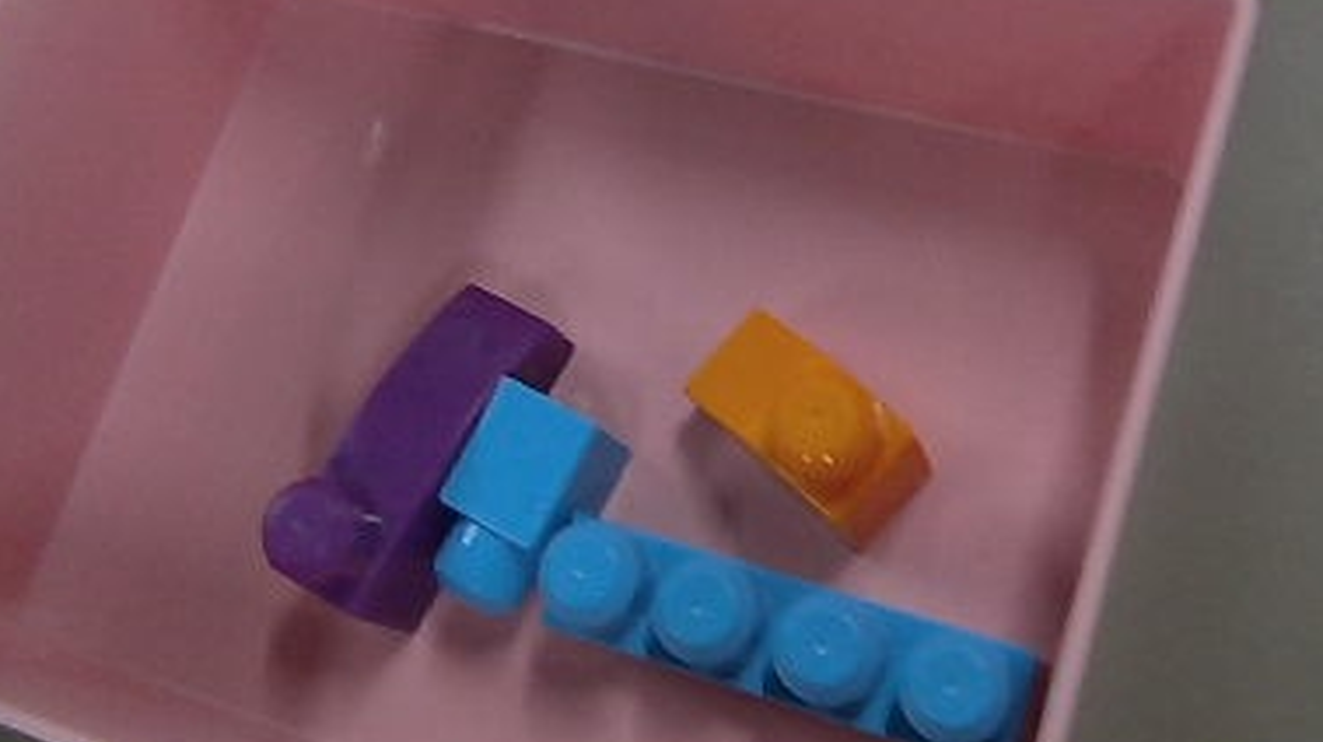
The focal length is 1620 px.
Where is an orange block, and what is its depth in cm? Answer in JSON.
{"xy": [834, 442], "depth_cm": 38.5}
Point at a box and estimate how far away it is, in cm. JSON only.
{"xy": [299, 75], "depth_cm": 52.4}
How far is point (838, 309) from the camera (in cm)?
45.7
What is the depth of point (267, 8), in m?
0.531
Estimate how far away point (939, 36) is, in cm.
42.2
